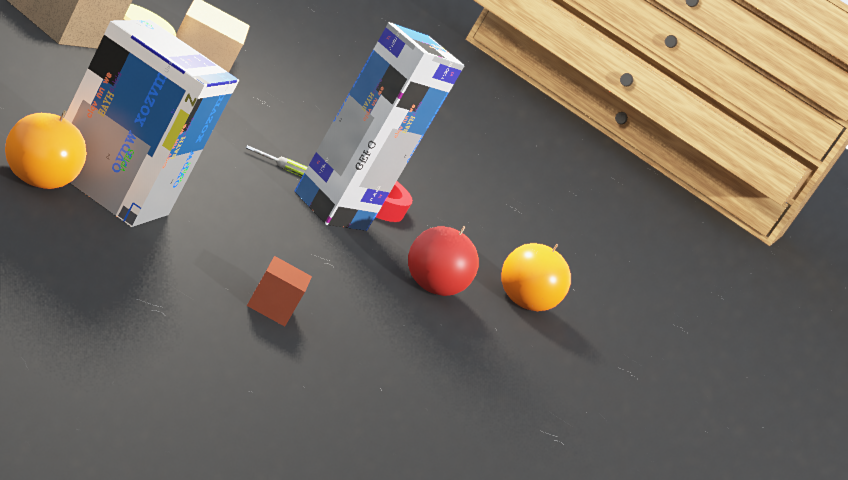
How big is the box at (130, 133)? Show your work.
Real span ≈ 16.7 cm
Endpoints: (95, 201), (180, 40)
Apparent span = √((180 - 95)² + (201 - 40)²) = 182 px
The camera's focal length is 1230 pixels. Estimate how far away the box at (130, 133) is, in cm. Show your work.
Depth = focal length × real span / apparent span = 1230 × 16.7 / 182 = 112.9 cm
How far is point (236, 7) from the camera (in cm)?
200.2
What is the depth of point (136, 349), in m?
0.951
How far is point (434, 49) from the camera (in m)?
1.352
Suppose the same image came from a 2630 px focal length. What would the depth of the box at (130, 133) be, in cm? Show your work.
Depth = focal length × real span / apparent span = 2630 × 16.7 / 182 = 241.3 cm
